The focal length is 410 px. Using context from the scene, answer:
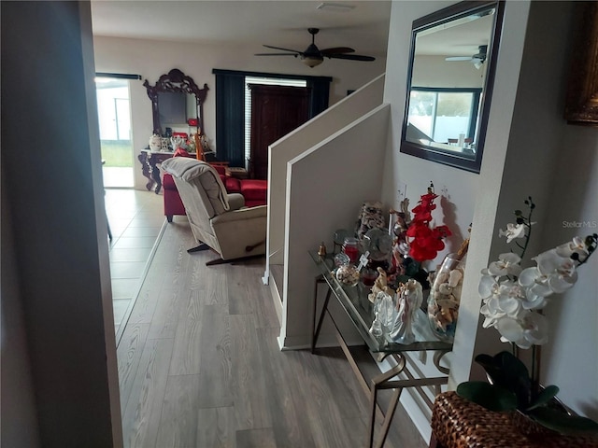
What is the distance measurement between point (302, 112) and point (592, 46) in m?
5.85

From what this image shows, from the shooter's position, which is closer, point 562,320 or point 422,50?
point 562,320

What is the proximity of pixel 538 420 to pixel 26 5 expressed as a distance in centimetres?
159

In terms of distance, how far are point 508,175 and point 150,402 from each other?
1918 mm

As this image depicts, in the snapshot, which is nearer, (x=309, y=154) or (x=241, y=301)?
(x=309, y=154)

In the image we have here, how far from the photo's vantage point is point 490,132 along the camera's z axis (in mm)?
1186

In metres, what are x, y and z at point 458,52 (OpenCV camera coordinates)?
(0.67, -0.72, 1.72)

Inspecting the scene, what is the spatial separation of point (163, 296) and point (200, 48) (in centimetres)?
460

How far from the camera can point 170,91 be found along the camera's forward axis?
21.3ft

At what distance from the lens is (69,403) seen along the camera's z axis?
4.20ft

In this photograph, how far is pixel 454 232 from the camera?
174 cm

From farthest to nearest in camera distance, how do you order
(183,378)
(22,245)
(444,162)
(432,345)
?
(183,378)
(444,162)
(432,345)
(22,245)

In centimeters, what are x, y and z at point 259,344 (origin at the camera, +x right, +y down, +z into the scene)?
(-25, 77, 260)

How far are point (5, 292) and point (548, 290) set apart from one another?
4.37 feet

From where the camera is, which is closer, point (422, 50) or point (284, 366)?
point (422, 50)

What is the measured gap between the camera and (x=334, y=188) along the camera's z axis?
2.41 meters

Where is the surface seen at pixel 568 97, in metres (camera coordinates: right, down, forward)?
(0.72, -0.34, 1.10)

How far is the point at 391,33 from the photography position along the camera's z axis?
2.42 m

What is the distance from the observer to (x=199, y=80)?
651 cm

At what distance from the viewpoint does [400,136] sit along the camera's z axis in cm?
226

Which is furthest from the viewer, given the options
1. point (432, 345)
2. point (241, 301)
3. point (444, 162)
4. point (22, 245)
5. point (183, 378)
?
point (241, 301)

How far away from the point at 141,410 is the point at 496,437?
1.64 meters

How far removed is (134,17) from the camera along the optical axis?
4.55 meters
